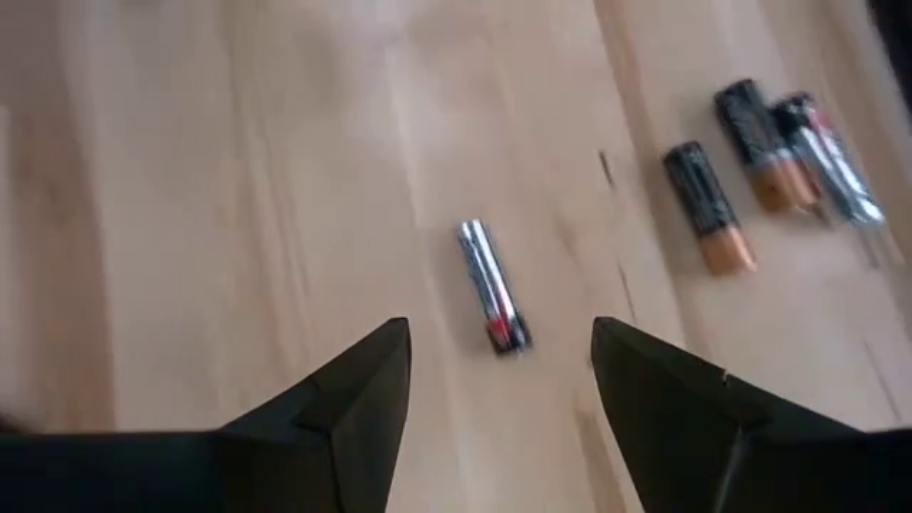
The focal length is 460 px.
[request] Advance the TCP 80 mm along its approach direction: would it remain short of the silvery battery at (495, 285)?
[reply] No.
